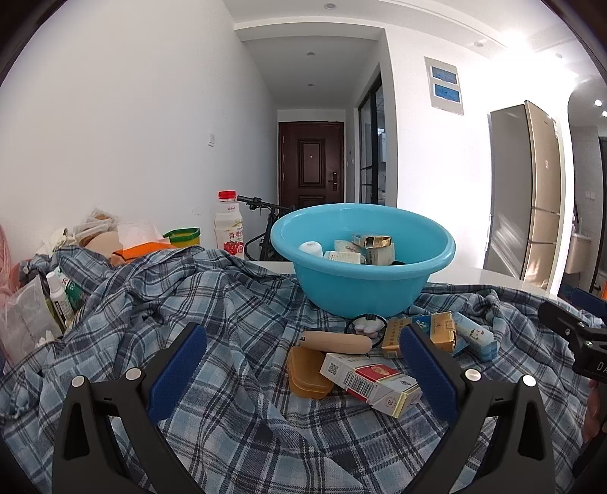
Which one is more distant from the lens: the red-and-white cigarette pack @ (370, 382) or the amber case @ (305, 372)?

amber case

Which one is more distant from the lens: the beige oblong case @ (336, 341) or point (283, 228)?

point (283, 228)

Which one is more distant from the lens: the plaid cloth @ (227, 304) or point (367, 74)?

point (367, 74)

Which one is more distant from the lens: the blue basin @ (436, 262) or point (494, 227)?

point (494, 227)

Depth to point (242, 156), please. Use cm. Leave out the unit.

196.2

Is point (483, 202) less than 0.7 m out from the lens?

Nope.

